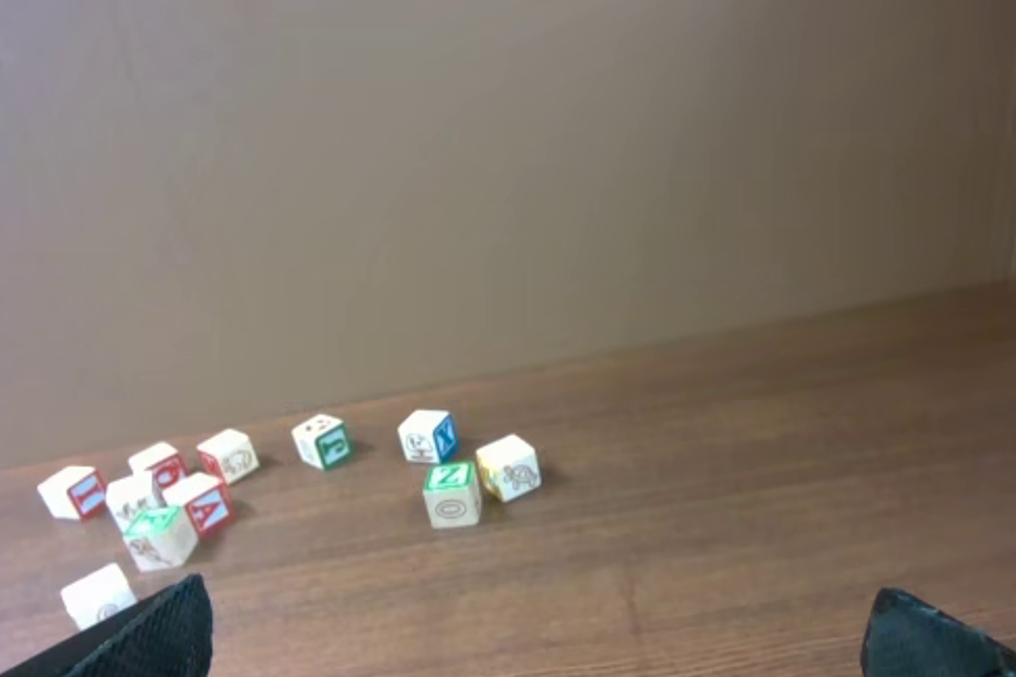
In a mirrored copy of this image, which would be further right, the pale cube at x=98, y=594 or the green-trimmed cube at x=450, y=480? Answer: the pale cube
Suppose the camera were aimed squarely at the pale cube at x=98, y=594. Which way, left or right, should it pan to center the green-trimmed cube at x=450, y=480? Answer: right
